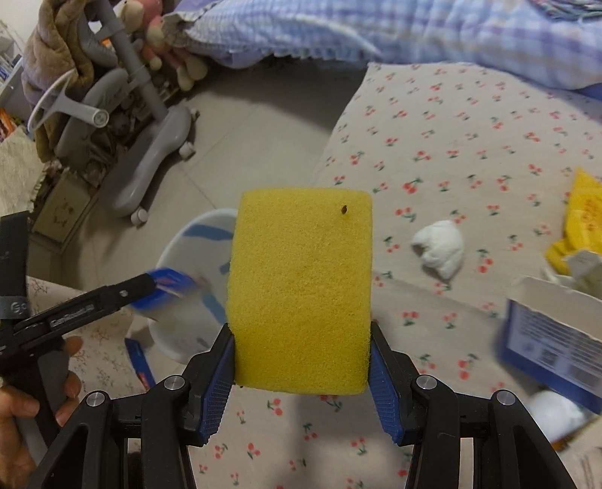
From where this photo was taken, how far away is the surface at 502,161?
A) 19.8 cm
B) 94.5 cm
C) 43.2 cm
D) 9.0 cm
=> A) 19.8 cm
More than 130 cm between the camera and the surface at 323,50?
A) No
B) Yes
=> A) No
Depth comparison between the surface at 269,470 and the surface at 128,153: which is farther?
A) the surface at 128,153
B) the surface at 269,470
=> A) the surface at 128,153
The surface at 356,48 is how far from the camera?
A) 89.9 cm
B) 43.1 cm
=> B) 43.1 cm
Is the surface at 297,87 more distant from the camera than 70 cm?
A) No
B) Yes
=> B) Yes
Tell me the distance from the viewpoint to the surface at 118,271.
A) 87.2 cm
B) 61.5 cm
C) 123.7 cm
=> A) 87.2 cm
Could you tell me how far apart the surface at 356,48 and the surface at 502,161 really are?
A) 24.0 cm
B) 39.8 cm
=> B) 39.8 cm
